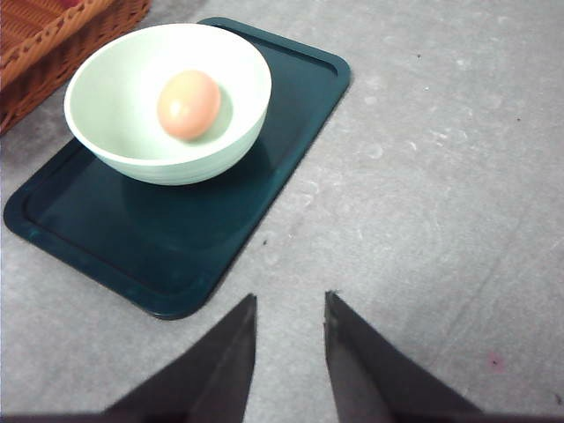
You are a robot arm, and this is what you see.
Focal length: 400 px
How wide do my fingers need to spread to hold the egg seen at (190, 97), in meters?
Looks like 0.042 meters.
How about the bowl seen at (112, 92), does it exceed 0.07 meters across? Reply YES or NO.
YES
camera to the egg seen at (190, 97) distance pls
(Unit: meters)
That's 0.283 meters.
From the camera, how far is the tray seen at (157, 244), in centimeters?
That's 27.0 centimeters.
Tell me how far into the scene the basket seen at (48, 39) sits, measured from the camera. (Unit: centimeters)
Somewhere near 28.6 centimeters.
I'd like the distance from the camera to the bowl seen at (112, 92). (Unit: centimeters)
Roughly 28.5 centimeters from the viewpoint.
